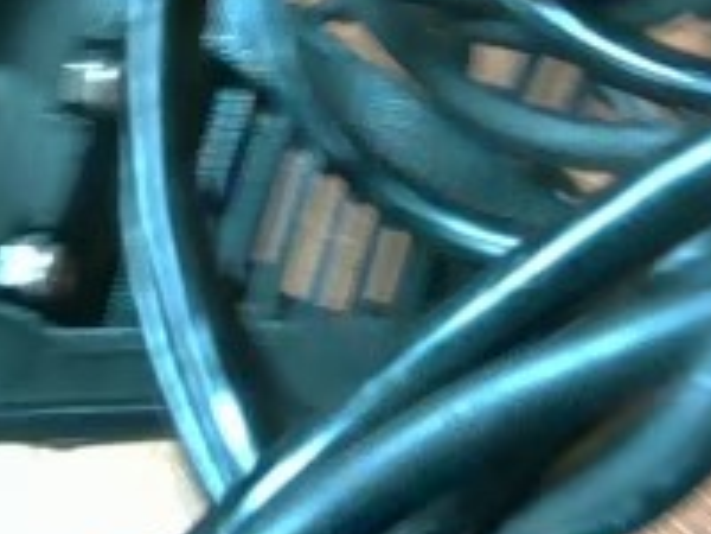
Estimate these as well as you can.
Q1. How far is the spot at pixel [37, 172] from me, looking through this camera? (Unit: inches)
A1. 4.6 inches

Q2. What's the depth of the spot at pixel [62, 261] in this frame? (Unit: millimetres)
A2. 116 millimetres

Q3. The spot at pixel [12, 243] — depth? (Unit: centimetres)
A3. 11.4 centimetres

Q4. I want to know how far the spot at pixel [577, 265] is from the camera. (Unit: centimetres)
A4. 7.8 centimetres

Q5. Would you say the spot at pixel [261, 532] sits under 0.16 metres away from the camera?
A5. yes

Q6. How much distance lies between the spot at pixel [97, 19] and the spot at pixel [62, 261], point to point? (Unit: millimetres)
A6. 26 millimetres

